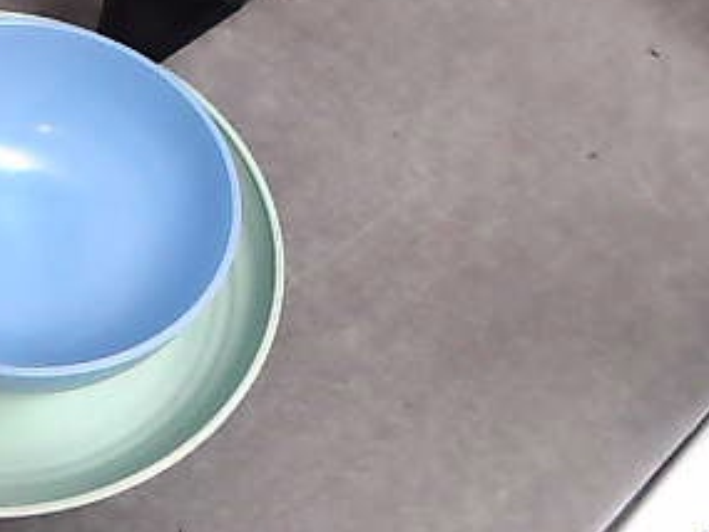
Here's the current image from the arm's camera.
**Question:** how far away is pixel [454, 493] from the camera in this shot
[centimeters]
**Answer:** Estimated at 40.9 centimetres.

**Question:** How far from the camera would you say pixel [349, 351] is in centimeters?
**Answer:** It's about 42.5 centimetres away.

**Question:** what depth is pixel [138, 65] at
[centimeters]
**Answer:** Approximately 38.4 centimetres.

